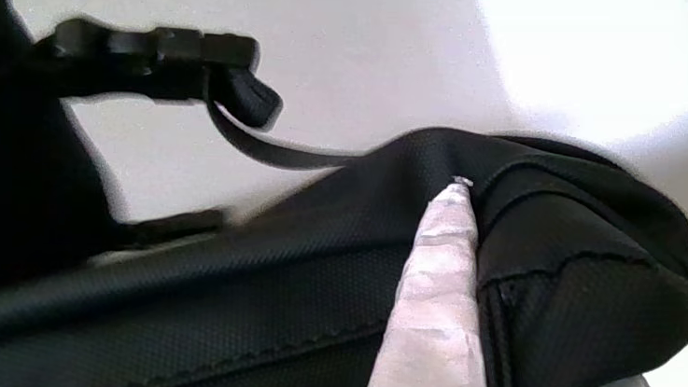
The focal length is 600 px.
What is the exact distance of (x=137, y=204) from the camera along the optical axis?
45.0cm

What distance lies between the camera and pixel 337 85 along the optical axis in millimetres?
561

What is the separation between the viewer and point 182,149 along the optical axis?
0.475 m

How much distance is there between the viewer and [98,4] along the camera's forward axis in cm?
47.6

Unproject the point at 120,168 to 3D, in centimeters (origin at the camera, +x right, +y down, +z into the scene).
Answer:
(-15.4, -1.6, 45.3)

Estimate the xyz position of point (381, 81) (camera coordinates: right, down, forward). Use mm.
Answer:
(37, -104, 579)

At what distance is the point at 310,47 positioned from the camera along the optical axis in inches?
21.96

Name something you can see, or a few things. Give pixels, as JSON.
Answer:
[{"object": "bag", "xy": [114, 353]}]

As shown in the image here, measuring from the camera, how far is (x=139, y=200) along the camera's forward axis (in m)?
0.452

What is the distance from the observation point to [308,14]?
568mm

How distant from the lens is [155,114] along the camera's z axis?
0.474 metres
